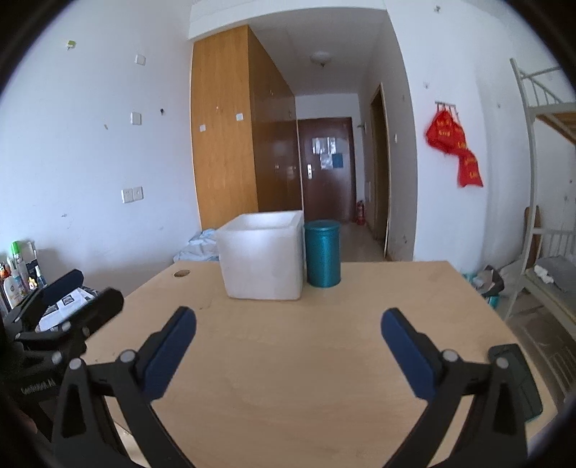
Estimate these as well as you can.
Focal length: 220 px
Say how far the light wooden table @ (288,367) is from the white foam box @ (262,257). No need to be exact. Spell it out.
twenty-three centimetres
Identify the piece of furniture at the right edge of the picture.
It is a metal-framed bunk bed.
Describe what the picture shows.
A robot gripper's black fingers reach over a light wooden table holding a white box and a teal canister, in a white-walled room with a bunk bed on the right and a dark door at the back.
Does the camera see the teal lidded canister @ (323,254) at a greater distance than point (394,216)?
no
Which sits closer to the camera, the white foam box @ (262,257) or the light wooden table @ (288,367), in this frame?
the light wooden table
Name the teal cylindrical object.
A canister
